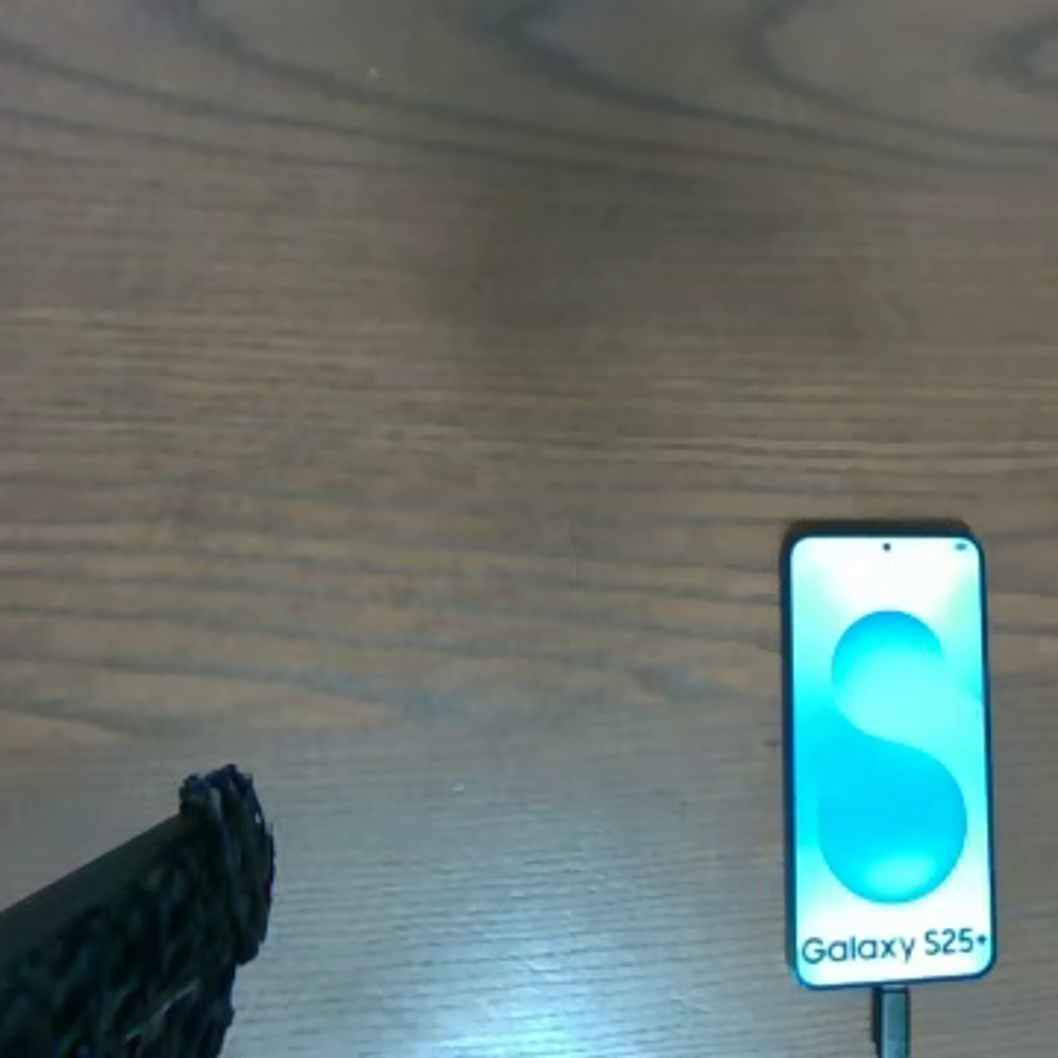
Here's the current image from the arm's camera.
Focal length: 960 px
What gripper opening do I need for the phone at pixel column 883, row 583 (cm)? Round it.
7
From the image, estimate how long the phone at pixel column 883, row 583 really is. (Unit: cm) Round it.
16
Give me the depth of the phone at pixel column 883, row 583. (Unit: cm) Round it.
34
